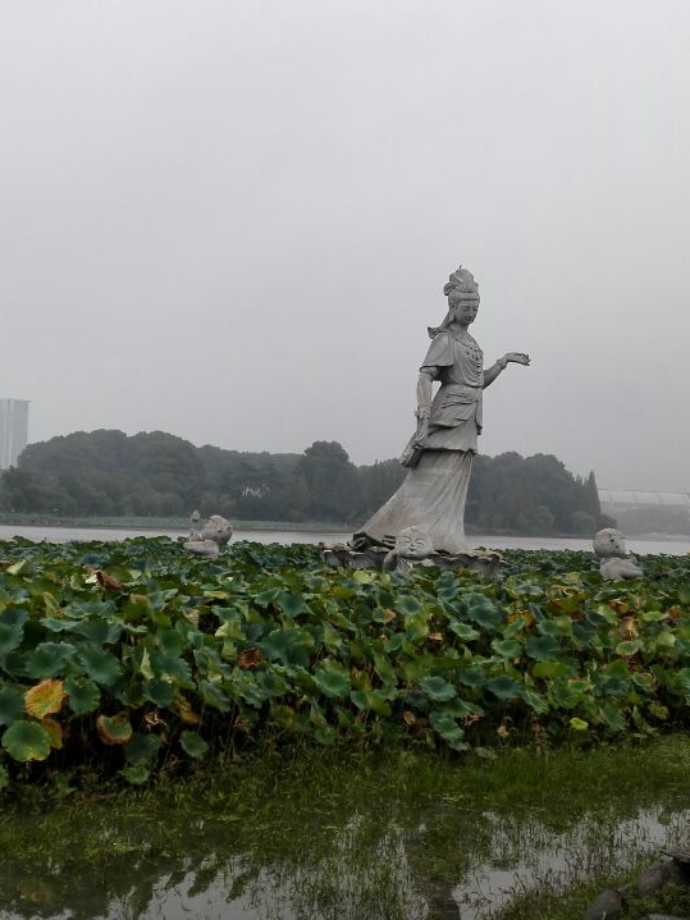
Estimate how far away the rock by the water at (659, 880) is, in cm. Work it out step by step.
Endpoints: (633, 887), (680, 870)
Real span ≈ 16.0 cm
Span in the image = sqrt((680 - 633)^2 + (887 - 870)^2) = 50 px
Focal length ≈ 950 px
Distance from the camera = focal length * real span / span in the image = 950 * 16.0 / 50 = 304.0 cm
